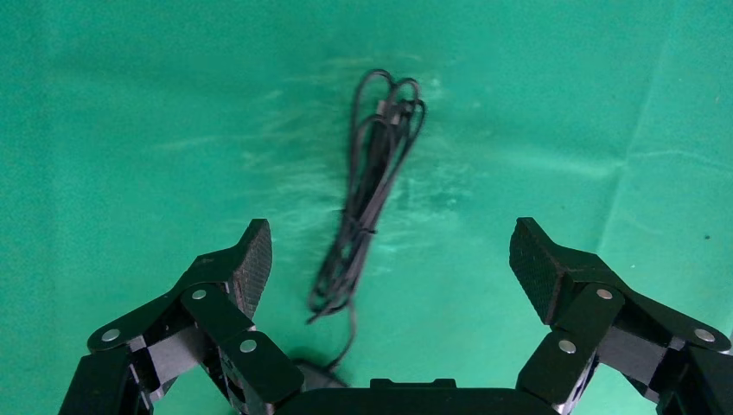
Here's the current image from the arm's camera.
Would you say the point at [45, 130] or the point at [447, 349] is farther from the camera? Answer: point at [447, 349]
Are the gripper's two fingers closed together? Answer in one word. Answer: No
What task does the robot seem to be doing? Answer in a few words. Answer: Picking up a bundled cable
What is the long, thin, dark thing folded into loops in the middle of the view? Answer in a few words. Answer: A bundled black cable
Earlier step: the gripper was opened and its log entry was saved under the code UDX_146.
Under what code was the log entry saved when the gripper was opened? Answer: The log entry was saved under the code UDX_146.
